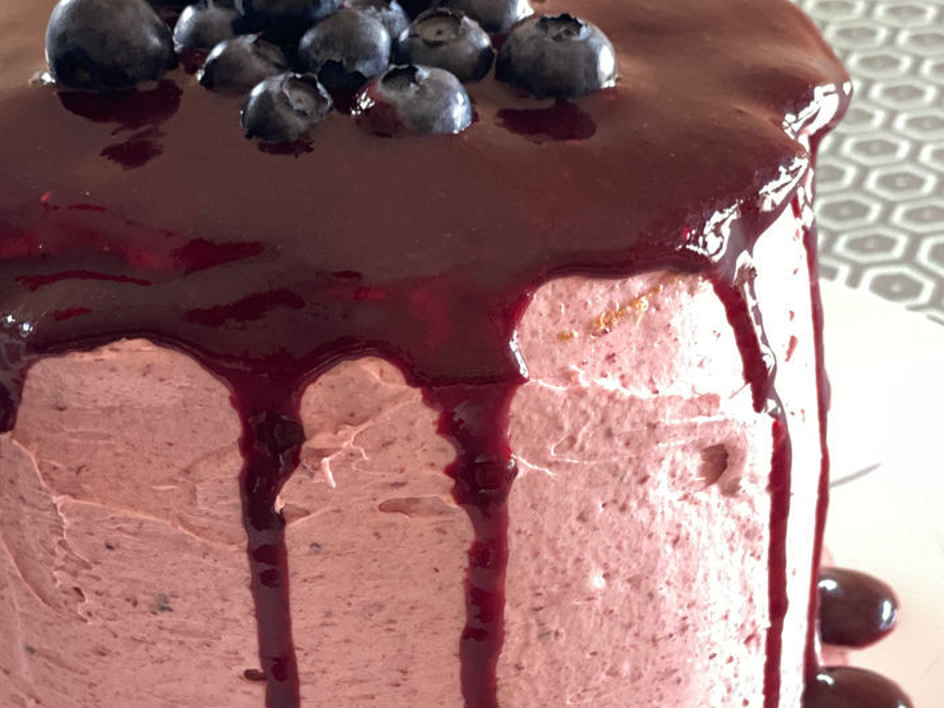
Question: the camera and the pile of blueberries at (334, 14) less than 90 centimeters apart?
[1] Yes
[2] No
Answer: [1] Yes

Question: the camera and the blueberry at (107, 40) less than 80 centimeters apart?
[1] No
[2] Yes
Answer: [2] Yes

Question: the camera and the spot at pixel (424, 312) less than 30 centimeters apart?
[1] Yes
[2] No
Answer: [2] No

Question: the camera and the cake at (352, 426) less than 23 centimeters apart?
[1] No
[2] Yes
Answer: [1] No

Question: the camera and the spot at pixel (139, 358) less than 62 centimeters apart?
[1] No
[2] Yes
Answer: [2] Yes

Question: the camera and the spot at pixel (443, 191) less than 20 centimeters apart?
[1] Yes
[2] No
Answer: [2] No

